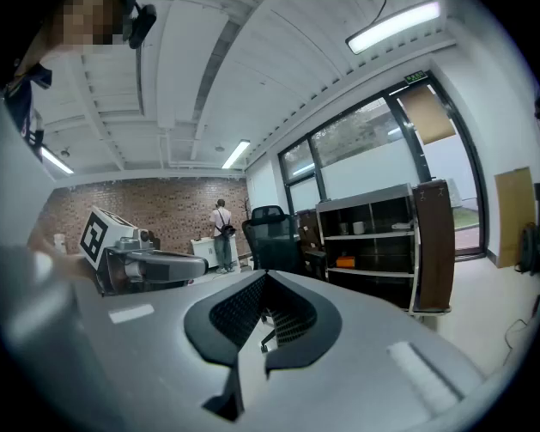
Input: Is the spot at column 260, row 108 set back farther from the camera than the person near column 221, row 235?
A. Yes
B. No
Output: B
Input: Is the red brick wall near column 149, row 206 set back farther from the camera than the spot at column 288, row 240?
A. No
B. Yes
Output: B
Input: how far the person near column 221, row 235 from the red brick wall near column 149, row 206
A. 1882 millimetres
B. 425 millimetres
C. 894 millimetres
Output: A
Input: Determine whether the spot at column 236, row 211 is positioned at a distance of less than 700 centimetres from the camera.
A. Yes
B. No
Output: A
